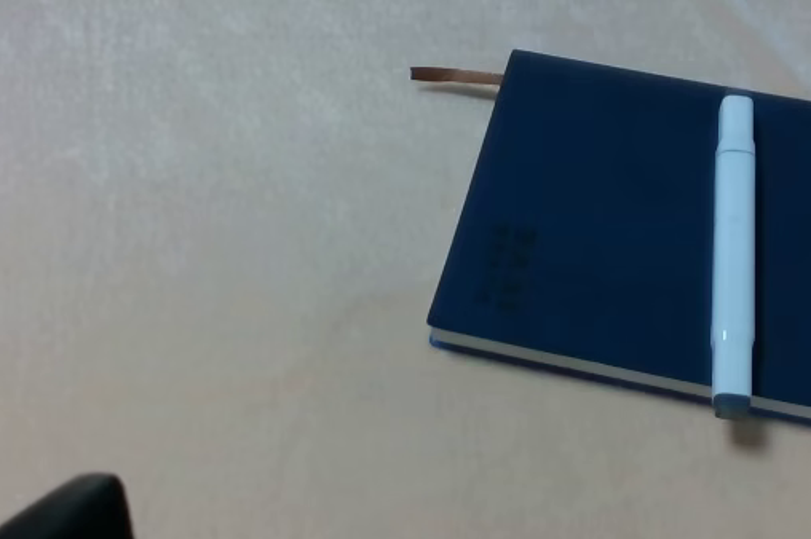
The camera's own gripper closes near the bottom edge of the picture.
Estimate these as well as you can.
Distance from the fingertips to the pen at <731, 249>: 27 cm.
